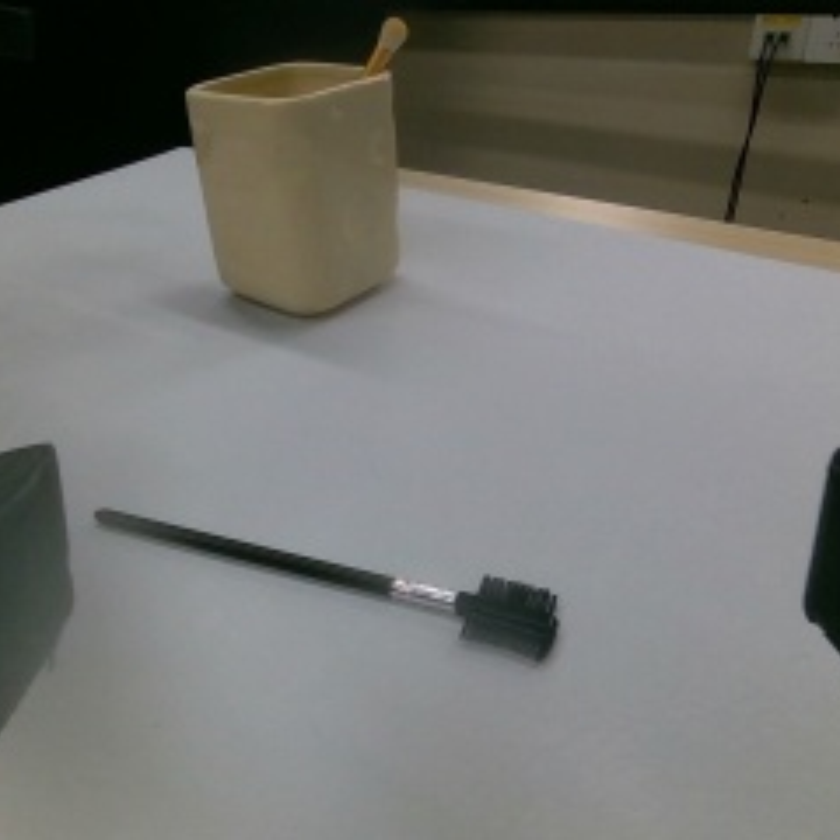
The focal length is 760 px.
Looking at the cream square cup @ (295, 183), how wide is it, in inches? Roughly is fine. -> The physical width of the cream square cup @ (295, 183) comes out to 4 inches.
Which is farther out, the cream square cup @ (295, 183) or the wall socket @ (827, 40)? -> When the cream square cup @ (295, 183) and the wall socket @ (827, 40) are compared by camera distance, the farther is the wall socket.
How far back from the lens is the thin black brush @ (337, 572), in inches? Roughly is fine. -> From the viewpoint of this photo, the thin black brush @ (337, 572) is 9 inches away.
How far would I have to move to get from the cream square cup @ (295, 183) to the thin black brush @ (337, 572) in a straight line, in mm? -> The actual distance between the cream square cup @ (295, 183) and the thin black brush @ (337, 572) is close to 194 millimeters.
